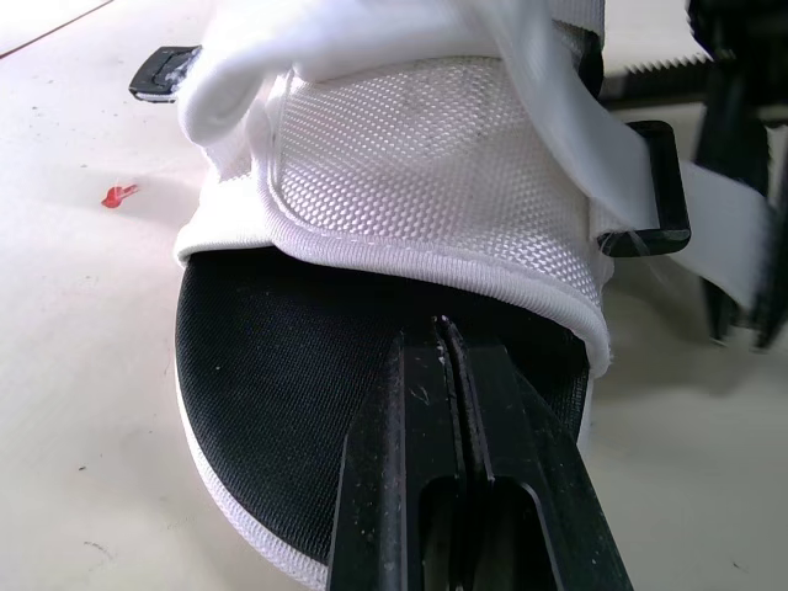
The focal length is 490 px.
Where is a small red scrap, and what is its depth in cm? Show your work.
Pixel: (120, 192)
Endpoints: (103, 206), (129, 184)
Size in the image = sqrt((129 - 103)^2 + (206 - 184)^2) = 34 px
Real size ≈ 1.2 cm
Depth = focal length * real size / size in the image = 490 * 1.2 / 34 = 17.3 cm
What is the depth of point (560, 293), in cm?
9.1
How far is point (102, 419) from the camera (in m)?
0.11
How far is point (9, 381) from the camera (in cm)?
11.6
